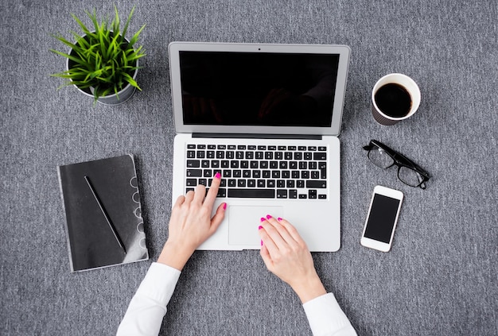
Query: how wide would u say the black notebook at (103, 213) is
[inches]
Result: 5.7 in
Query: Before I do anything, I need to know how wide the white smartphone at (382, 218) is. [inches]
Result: 2.3 in
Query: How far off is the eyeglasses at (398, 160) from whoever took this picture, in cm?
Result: 109.9 cm
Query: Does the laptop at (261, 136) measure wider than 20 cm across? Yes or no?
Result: Yes
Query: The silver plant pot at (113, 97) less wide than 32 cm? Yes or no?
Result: Yes
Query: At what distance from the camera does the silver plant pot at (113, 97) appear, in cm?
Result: 107.9 cm
